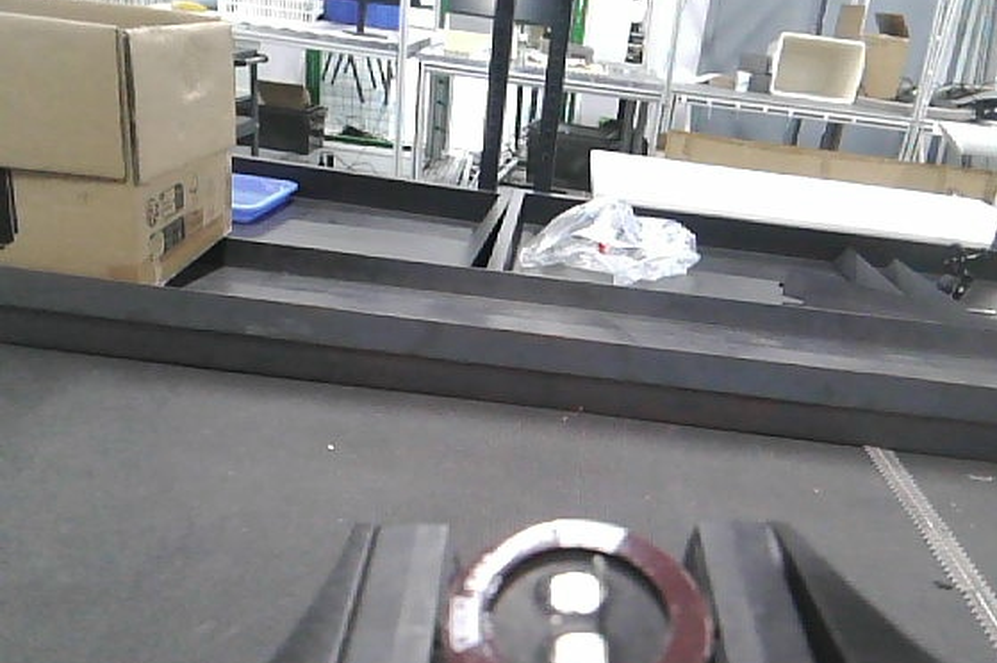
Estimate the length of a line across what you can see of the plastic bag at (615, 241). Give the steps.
Actual span ≈ 27.1 cm
Edge pixels: (545, 228), (697, 257)
Apparent span = √((697 − 545)² + (257 − 228)²) = 155 px
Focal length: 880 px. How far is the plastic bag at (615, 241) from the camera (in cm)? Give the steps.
Depth = focal length × actual span / apparent span = 880 × 27.1 / 155 = 153.9 cm
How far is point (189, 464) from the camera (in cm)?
67.0
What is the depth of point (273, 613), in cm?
53.5
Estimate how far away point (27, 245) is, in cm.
80.8
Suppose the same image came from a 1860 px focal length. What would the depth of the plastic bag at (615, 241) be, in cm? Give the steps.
Depth = focal length × actual span / apparent span = 1860 × 27.1 / 155 = 325.2 cm
